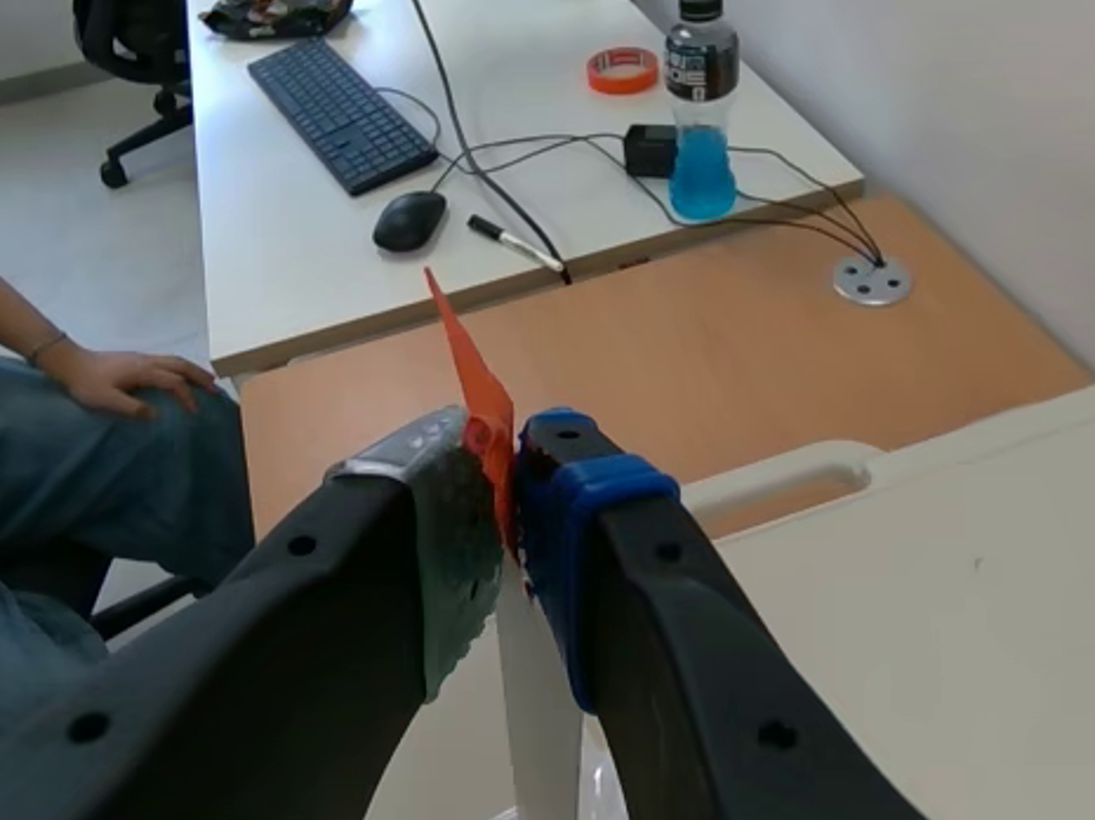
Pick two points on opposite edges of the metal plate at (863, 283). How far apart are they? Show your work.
Real span ~ 7.0 cm
Edge pixels: (834, 281), (910, 281)
Span in pixels = 910 - 834 = 76 px
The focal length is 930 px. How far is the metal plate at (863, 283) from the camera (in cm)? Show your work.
Distance = focal length * real span / span in pixels = 930 * 7.0 / 76 = 85.7 cm
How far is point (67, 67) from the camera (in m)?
2.726
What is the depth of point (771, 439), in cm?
74.9
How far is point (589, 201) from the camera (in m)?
0.977
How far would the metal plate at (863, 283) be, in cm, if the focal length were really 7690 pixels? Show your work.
Distance = focal length * real span / span in pixels = 7690 * 7.0 / 76 = 708.3 cm
